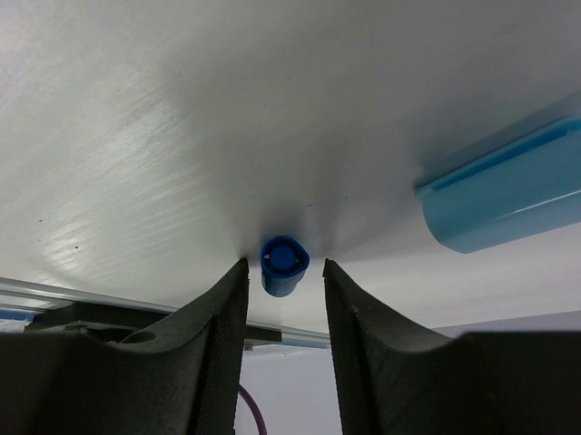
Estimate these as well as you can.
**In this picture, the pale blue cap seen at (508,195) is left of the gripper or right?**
I'd say right.

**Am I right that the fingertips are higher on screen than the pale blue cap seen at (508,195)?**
No.

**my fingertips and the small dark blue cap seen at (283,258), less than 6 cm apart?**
Yes.

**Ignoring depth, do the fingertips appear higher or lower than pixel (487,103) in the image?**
The fingertips are lower in the image.

